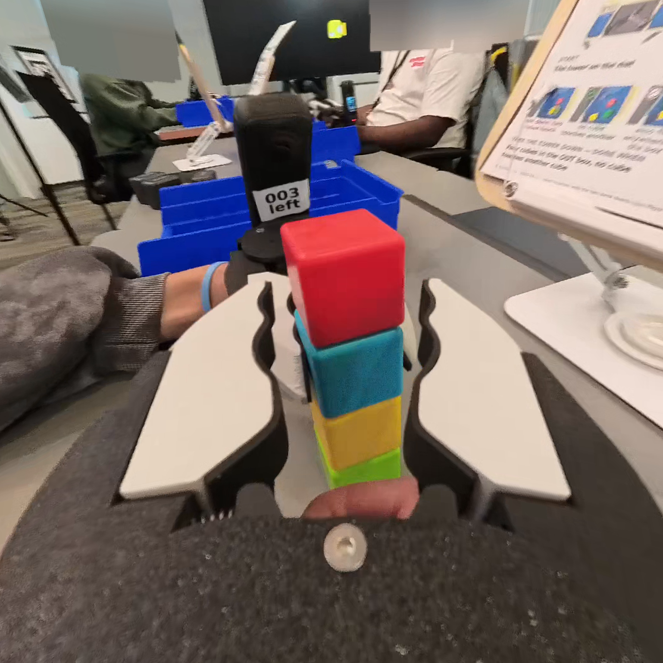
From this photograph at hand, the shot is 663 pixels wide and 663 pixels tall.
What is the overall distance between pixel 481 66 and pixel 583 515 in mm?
1485

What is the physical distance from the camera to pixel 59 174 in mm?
4075

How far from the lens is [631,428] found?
9.23 inches

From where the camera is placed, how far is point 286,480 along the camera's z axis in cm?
24.0

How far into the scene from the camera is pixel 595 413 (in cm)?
24.8

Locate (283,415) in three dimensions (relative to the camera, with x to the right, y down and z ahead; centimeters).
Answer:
(-1.0, 1.7, 7.7)

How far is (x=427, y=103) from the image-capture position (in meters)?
1.129

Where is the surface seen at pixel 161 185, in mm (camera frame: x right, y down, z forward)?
(-369, -328, 763)

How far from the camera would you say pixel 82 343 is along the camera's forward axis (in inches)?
11.62

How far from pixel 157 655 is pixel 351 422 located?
5.25 inches

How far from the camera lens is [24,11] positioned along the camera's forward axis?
11.418 feet

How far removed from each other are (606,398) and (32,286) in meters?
0.450

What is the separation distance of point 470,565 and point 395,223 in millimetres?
393

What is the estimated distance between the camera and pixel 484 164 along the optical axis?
299mm

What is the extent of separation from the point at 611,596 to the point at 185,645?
5.6cm

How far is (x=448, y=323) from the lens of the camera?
0.326 ft

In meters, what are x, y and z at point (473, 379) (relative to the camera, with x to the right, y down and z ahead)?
(0.034, 0.011, 0.082)
